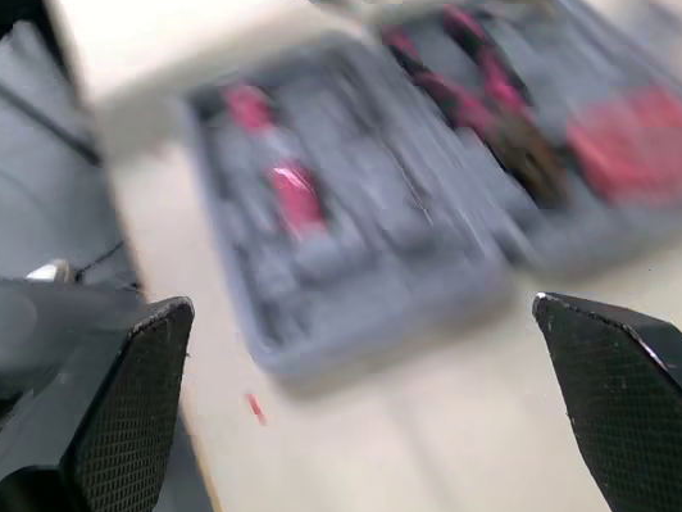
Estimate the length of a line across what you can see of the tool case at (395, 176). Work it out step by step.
Real size ≈ 24.9 cm
Edges: (218, 247), (665, 69)
Apparent size = √((665 − 218)² + (247 − 69)²) = 481 px
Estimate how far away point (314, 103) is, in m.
0.304
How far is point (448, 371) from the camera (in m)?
0.211
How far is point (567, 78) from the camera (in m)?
0.276
